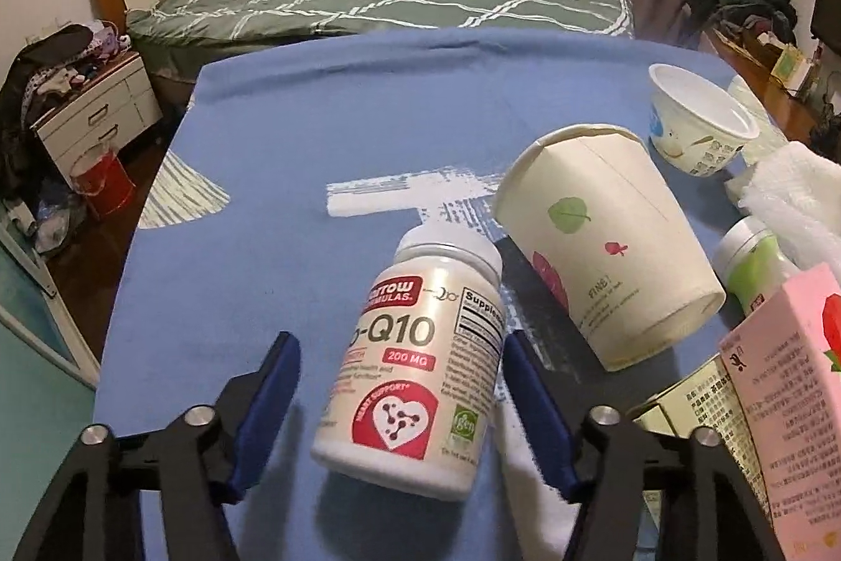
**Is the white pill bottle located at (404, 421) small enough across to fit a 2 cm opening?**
no

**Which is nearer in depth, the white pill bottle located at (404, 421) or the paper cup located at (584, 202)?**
the white pill bottle

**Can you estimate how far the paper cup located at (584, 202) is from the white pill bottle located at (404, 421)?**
3.7 in

